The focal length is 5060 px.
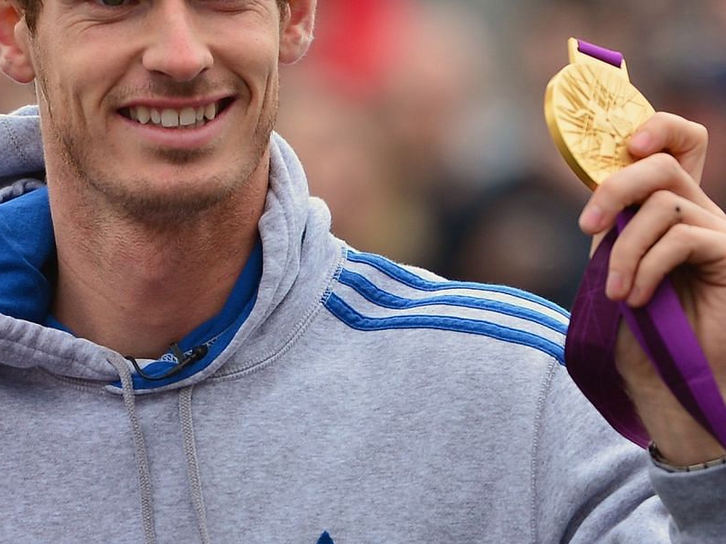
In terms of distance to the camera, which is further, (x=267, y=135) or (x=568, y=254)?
(x=568, y=254)

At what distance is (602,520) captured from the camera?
671cm

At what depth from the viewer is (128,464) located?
275 inches

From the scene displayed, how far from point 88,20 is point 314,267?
1.95 ft

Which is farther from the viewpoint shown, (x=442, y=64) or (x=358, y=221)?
(x=442, y=64)

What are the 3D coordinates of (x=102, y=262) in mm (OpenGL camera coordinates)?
(-375, 13, -7277)

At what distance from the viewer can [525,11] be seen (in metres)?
24.0

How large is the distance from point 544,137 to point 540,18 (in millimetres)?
522

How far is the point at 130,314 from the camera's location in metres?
7.29

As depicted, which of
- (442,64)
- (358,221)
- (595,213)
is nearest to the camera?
(595,213)

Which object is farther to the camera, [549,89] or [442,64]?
[442,64]

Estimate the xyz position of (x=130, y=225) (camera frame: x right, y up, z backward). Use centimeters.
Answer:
(-33, 6, -713)

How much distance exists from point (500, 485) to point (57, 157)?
0.90 metres

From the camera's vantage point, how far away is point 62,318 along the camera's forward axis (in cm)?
743

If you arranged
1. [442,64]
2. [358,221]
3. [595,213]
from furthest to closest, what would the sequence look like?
[442,64]
[358,221]
[595,213]

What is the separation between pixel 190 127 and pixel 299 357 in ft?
1.39

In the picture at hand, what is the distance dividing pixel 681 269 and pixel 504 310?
978mm

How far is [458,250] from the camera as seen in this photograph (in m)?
17.7

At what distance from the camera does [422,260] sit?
17614 millimetres

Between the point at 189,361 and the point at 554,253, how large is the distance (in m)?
9.91

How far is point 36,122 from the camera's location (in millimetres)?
7746

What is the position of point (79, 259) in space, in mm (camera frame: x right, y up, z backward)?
(-411, 18, -7338)

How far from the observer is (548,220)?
17223 mm
